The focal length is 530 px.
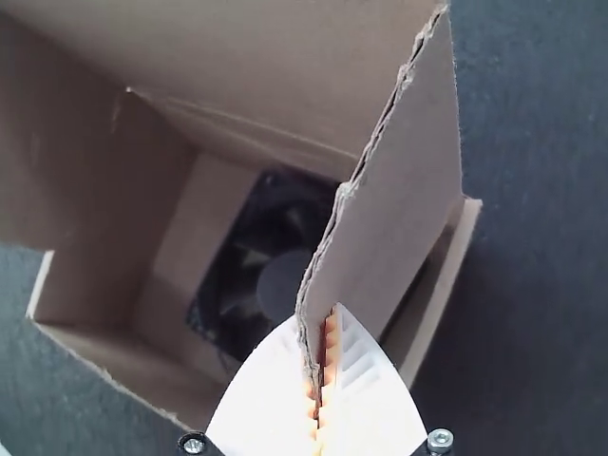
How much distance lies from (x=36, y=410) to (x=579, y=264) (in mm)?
365

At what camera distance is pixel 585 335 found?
0.784 ft

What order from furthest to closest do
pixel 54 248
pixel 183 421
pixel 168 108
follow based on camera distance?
pixel 168 108 > pixel 54 248 > pixel 183 421

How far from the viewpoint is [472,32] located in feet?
0.949

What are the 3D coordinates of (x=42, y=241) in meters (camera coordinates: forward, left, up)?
(0.215, 0.126, -0.001)

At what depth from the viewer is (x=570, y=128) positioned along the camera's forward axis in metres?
0.263

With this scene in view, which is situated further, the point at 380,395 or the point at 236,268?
the point at 236,268

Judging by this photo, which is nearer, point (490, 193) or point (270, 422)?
point (270, 422)

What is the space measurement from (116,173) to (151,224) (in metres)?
0.047

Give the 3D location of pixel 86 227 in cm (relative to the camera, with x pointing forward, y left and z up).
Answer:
(24.0, 11.2, 0.6)

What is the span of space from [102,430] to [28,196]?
0.169 m

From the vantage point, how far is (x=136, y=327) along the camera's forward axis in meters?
0.293

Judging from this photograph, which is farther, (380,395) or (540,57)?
(540,57)

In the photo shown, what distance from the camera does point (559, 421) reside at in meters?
0.233

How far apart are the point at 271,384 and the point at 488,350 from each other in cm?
16.6

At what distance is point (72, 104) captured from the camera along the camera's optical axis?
207 mm

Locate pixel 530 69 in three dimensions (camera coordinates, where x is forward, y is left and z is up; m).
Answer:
(0.276, -0.133, 0.103)

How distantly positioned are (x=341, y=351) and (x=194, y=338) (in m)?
0.174

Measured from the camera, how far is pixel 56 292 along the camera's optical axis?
227 millimetres

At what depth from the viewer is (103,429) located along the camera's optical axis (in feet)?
0.957

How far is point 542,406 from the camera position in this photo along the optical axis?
0.778ft

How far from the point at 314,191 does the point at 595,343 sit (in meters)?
0.171

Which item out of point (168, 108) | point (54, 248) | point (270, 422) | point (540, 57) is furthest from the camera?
point (540, 57)
